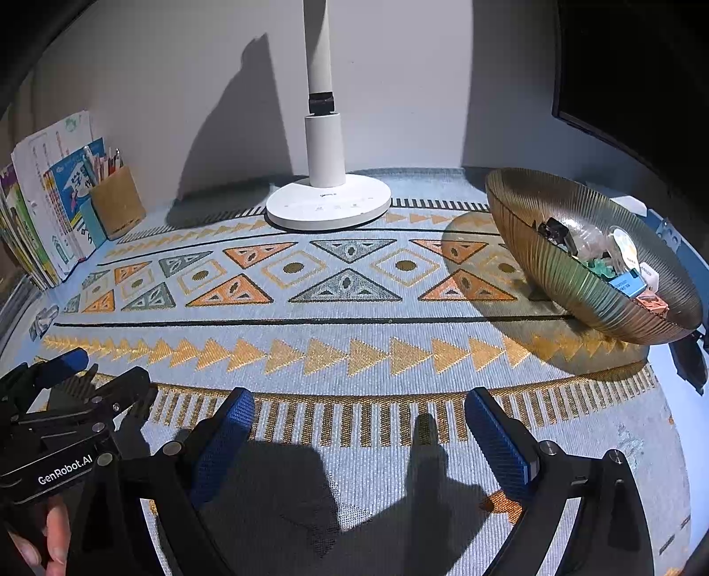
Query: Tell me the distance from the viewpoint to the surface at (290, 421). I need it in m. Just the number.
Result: 0.139
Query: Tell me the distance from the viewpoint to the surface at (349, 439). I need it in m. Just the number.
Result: 0.131
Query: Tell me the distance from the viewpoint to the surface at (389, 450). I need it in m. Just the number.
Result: 0.126
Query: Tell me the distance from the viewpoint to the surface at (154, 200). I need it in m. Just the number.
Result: 0.390
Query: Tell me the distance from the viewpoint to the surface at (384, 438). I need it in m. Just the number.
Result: 0.131
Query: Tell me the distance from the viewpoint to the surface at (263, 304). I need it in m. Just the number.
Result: 0.204
